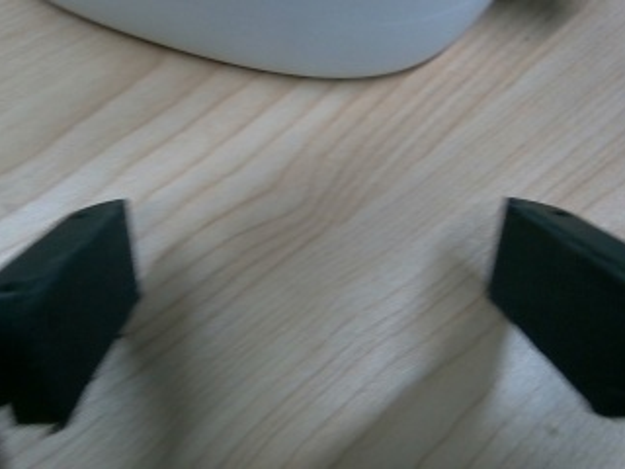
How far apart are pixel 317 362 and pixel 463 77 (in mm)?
95

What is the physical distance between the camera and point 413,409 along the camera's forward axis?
0.093 metres

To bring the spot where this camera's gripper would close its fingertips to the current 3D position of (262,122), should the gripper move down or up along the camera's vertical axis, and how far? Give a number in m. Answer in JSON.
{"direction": "up", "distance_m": 0.034}

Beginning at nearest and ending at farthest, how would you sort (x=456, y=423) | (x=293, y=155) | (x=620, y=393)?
1. (x=620, y=393)
2. (x=456, y=423)
3. (x=293, y=155)

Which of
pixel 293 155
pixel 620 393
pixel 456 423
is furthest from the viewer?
pixel 293 155

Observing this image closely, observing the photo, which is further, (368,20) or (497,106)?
(497,106)

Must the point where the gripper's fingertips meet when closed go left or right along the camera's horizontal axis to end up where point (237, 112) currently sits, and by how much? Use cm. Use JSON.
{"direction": "left", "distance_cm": 2.4}

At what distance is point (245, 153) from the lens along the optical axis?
0.115 metres

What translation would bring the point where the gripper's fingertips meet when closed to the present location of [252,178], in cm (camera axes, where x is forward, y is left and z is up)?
(0.0, 1.9, 1.7)

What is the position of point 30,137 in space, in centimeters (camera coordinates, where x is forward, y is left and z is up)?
(11.2, 7.9, 2.7)

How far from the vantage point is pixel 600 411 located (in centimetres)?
7.0

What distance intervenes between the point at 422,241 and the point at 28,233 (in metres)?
0.099

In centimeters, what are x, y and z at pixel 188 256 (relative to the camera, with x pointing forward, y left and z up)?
(10.3, 3.1, -0.6)

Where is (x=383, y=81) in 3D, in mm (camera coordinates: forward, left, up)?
(128, -21, 46)

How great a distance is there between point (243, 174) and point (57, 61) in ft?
0.230

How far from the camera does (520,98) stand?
129mm

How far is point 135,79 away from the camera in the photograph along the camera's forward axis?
12.3cm

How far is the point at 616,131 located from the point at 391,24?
7.3 cm

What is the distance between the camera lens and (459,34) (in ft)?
0.414

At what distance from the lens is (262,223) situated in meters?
0.108

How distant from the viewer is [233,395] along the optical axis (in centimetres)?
9.1

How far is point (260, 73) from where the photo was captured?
12.6 cm

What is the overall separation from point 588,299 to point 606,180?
65mm

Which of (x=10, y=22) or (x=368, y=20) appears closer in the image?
(x=368, y=20)

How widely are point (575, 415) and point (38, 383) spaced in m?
0.105

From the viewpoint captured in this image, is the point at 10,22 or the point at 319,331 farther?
the point at 10,22

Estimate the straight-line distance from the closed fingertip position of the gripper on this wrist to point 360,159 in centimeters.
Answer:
2.5
